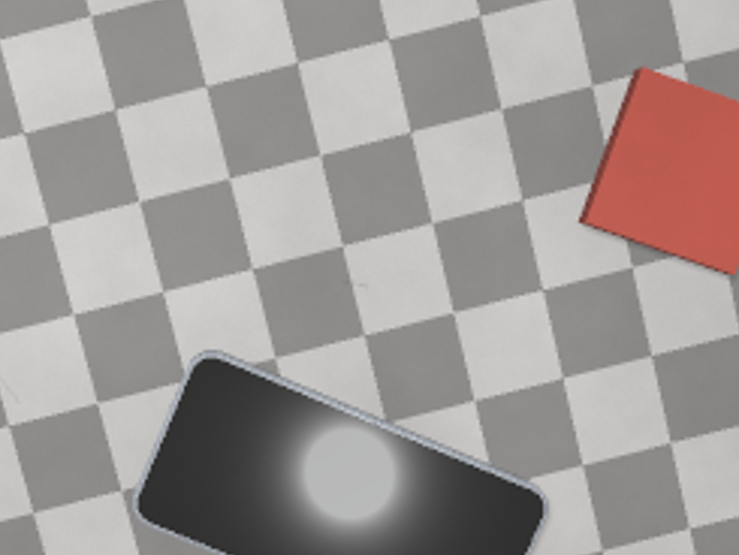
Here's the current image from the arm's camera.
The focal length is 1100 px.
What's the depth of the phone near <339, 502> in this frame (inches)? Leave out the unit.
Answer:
16.3
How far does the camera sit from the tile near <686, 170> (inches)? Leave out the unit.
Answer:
16.6
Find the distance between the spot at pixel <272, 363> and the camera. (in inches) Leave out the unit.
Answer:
16.4
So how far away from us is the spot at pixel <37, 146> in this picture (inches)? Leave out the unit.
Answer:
15.9
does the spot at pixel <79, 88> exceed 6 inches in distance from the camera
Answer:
Yep.
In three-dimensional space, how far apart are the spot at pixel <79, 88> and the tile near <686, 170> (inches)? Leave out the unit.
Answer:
8.9
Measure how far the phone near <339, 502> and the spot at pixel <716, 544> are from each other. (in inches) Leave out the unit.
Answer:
5.9
